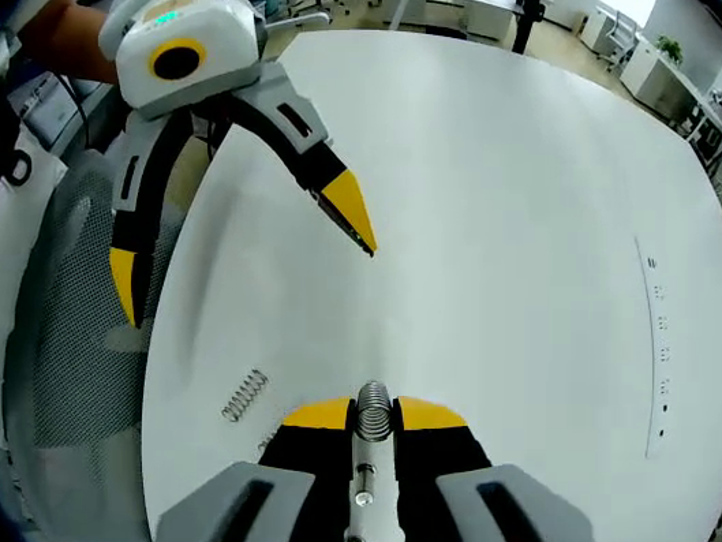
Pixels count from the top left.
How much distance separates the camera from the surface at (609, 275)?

The depth is 0.238 metres.

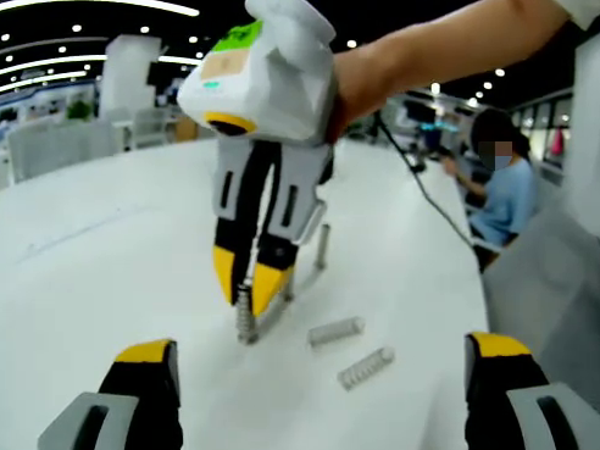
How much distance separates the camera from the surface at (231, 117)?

The depth is 0.106 metres.

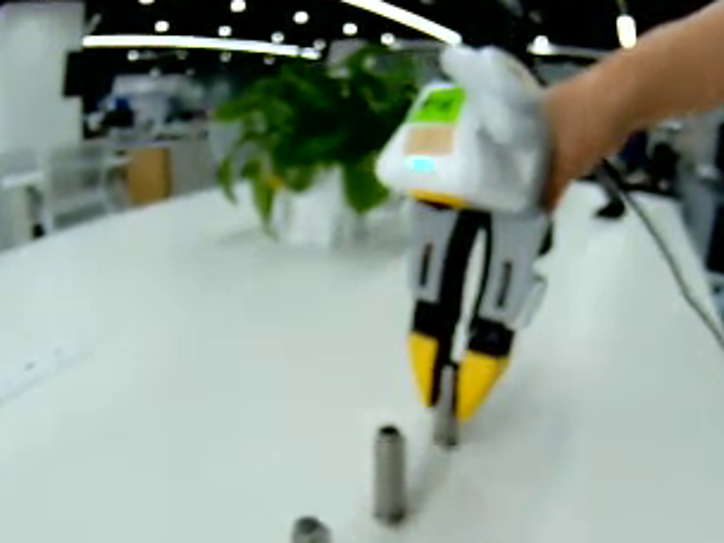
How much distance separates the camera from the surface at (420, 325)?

The depth is 0.301 metres.

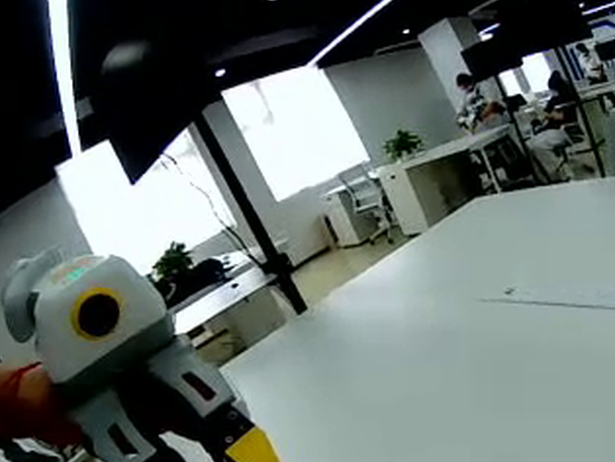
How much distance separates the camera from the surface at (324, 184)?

The depth is 5.584 metres.

